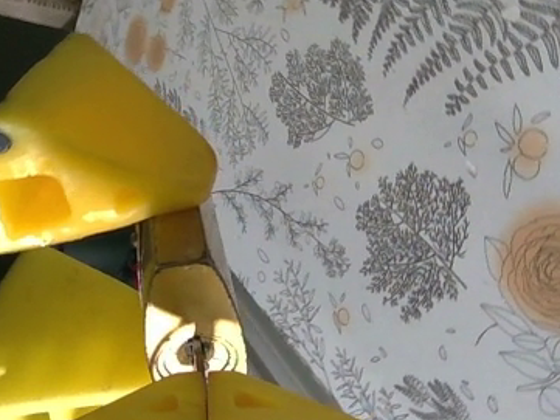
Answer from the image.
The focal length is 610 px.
Of point x=168, y=70 and point x=154, y=109, which is a longer way from the camera? Point x=168, y=70
What distance separates point x=411, y=59 from the camera? 261 mm
How far away from the viewer does point x=146, y=220 sit? 102 mm
